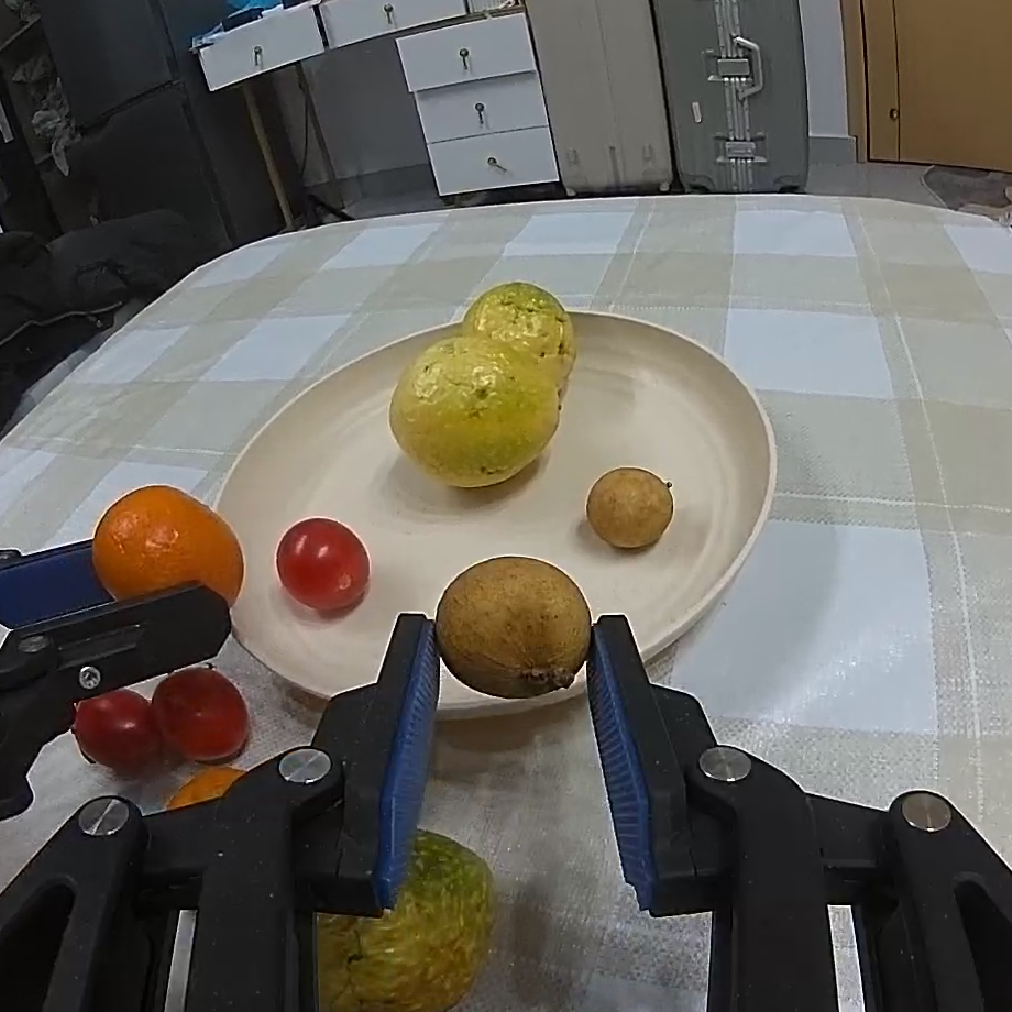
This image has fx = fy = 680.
### If the camera's far clipping plane were pulled steadily inward, which of the red tomato @ x=321, y=564 or the green-yellow fruit @ x=413, y=928 would get clipped first?
the red tomato

### Which direction, left or right, would the red tomato @ x=321, y=564 need to go to end up on the other side of the small brown round fruit @ x=514, y=625 as seen by the camera?
right

### Which edge of the image, right or left, should be trimmed inward to remove the small brown round fruit @ x=514, y=625 while keeping the red tomato @ x=321, y=564?
right

### Which fits the blank to make this false, farther from or closer to: 'the red tomato @ x=321, y=564 is ___ the camera than the small brown round fruit @ x=514, y=625'?
closer to

